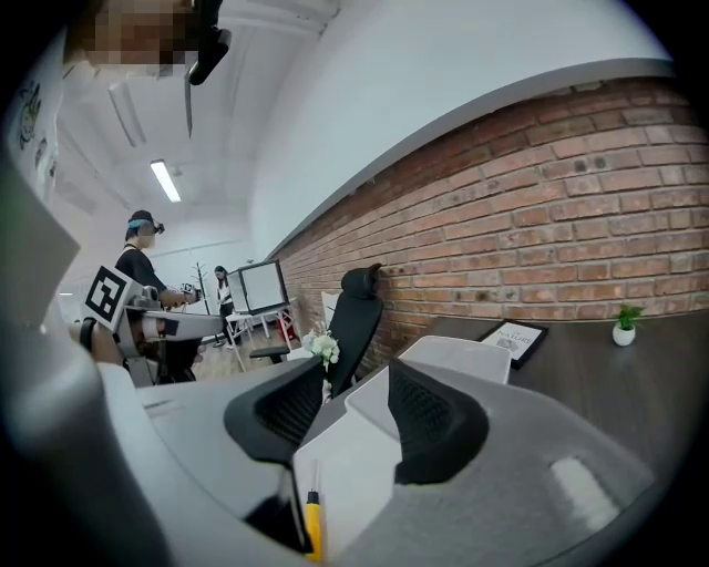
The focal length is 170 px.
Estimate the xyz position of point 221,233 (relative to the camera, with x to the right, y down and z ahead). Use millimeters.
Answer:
(-2745, -919, 2848)

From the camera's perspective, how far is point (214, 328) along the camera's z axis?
0.593 feet

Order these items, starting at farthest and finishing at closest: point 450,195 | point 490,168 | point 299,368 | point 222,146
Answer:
point 222,146 → point 450,195 → point 490,168 → point 299,368

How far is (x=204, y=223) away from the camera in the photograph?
8.622ft

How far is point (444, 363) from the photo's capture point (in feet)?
0.86

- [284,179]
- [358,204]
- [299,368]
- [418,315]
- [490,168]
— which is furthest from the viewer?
[284,179]

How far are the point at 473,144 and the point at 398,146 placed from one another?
0.26 m

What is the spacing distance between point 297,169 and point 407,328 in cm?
126.2

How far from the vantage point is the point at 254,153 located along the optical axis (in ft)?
6.63

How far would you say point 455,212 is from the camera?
51.1 cm

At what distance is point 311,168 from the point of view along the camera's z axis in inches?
35.76

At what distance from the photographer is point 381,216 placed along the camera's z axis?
0.77 m

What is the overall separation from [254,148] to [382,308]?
2.94 m

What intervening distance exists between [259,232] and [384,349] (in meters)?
2.55

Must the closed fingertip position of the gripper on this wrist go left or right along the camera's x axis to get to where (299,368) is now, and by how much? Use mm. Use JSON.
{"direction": "left", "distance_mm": 23}

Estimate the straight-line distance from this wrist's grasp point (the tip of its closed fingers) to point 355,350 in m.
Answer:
0.57

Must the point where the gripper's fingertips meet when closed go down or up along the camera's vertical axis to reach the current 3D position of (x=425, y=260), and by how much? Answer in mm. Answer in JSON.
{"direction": "up", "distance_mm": 122}

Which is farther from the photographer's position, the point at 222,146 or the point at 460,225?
the point at 222,146

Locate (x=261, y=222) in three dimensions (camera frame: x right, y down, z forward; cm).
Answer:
(-134.4, -80.9, 218.5)

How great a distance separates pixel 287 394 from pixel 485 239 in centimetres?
62.6

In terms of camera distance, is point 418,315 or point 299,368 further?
point 418,315

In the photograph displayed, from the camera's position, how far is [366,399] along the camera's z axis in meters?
0.23

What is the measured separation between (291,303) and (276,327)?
5.070 feet

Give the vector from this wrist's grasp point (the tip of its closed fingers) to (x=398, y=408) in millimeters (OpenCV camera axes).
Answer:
(33, 26, -21)

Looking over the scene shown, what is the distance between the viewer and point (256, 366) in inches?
72.23

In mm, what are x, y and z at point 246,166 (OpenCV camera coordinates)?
(-1840, -1891, 2247)

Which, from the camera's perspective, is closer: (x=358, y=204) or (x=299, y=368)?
(x=299, y=368)
